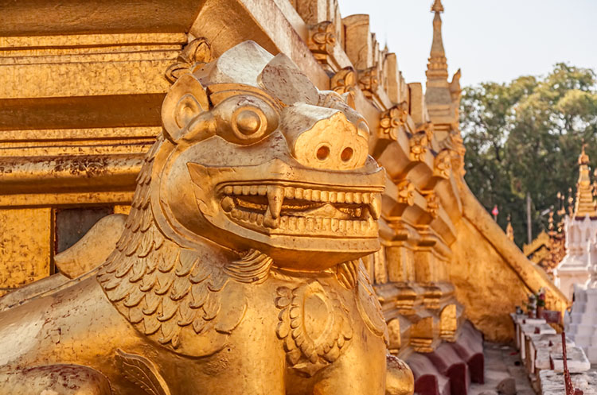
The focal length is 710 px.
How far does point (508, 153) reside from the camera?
3397cm

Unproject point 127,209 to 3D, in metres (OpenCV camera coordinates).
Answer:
(-0.57, 0.04, 2.38)

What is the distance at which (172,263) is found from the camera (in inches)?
62.9

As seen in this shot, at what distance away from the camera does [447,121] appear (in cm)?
945

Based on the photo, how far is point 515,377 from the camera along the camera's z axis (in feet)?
21.2

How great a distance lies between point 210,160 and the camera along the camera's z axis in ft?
5.17

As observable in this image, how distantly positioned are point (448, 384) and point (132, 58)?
374cm

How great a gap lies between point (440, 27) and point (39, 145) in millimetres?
8571

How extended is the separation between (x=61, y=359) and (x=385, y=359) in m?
0.78

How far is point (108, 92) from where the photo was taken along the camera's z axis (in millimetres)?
2223

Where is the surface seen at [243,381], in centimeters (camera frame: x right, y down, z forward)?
(-12, 40, 153)

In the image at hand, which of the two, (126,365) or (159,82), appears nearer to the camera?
(126,365)

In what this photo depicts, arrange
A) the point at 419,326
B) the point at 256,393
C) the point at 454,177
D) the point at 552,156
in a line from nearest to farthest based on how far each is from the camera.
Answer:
the point at 256,393
the point at 419,326
the point at 454,177
the point at 552,156

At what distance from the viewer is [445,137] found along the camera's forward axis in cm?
930

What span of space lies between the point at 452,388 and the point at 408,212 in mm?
1409

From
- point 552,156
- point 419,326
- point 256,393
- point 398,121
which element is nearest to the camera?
point 256,393

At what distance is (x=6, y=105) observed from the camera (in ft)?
7.47

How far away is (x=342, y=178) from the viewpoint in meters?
1.56

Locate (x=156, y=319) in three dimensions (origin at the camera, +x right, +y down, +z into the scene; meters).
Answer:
(-0.31, 0.27, 1.56)

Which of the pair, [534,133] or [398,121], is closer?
[398,121]

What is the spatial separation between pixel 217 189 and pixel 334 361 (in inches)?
18.9

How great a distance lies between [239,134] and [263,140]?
0.06m

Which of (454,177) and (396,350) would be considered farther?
(454,177)
